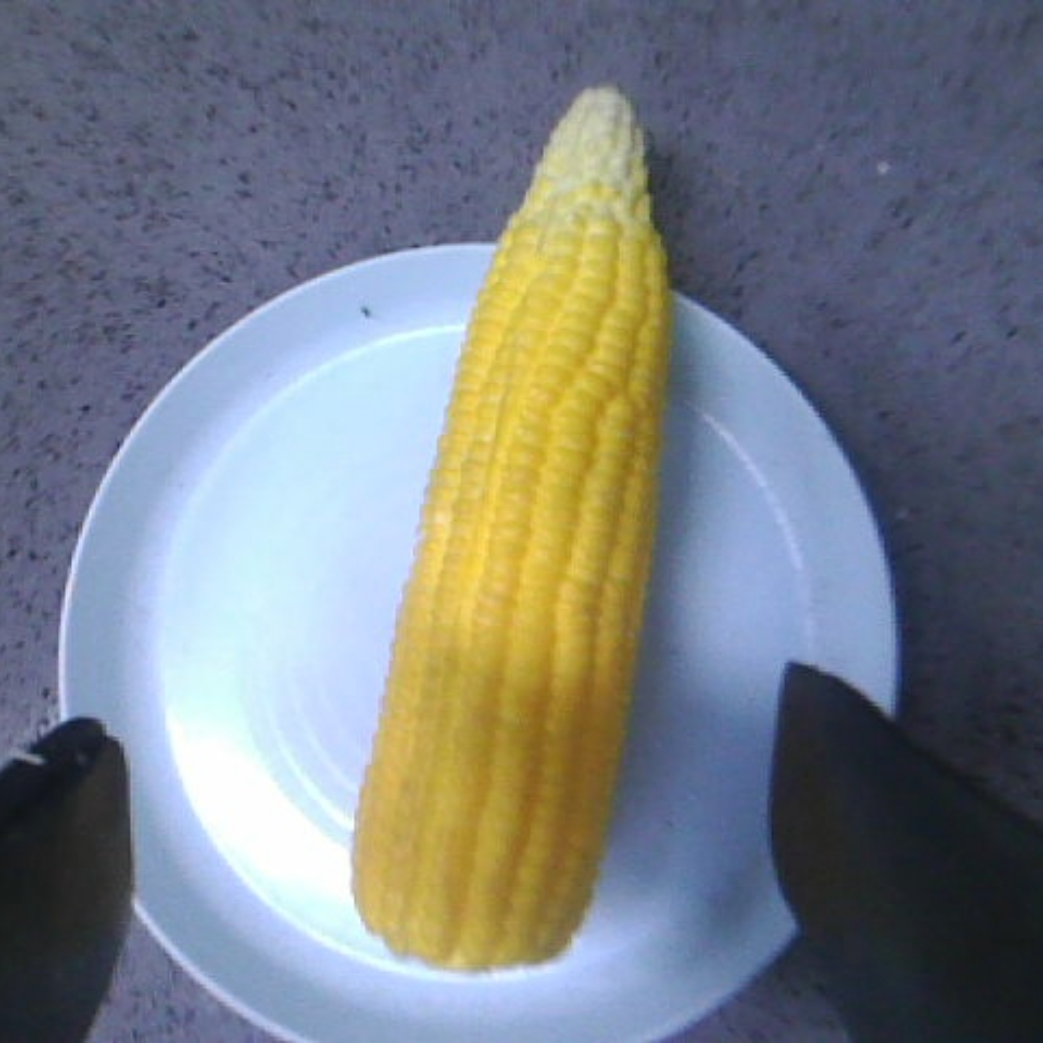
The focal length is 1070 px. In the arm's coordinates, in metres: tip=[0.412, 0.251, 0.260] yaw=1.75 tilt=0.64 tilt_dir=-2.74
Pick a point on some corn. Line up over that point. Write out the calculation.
Corn: at (483, 809)
Spot straight below the gripper: (540, 786)
Gap right in the picture ≈ -0.011 m
Gap up in the picture ≈ -0.004 m
Picture right, in the arm's axes = (cos(yaw), sin(yaw)) = (cos(1.75), sin(1.75)) = (-0.178, 0.984)
Picture up, in the arm's axes = (-sin(yaw), cos(yaw)) = (-0.984, -0.178)
Move = gap right × picture right + gap up × picture up = -0.011 × (-0.178, 0.984) + (-0.004) × (-0.984, -0.178) = (0.006, -0.010) m
Target = tip + move = (0.412, 0.251) + (0.006, -0.010) = (0.418, 0.241) m
Distance to move = √(0.006² + (-0.010)²) = 0.012 m
Lined up to begin with (within 0.02 m)? 0.012 < 0.02, so yes
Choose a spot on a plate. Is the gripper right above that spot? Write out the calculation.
Plate: at (248, 537)
Spot straight below the gripper: (540, 786)
Gap right in the picture ≈ -0.072 m
Gap up in the picture ≈ 0.060 m
Picture right, in the arm's axes = (cos(yaw), sin(yaw)) = (cos(1.75), sin(1.75)) = (-0.178, 0.984)
Picture up, in the arm's axes = (-sin(yaw), cos(yaw)) = (-0.984, -0.178)
Move = gap right × picture right + gap up × picture up = -0.072 × (-0.178, 0.984) + 0.060 × (-0.984, -0.178) = (-0.046, -0.082) m
Target = tip + move = (0.412, 0.251) + (-0.046, -0.082) = (0.366, 0.169) m
Distance to move = √((-0.046)² + (-0.082)²) = 0.094 m
Lined up (within 0.02 m)? 0.094 ≥ 0.02, so no
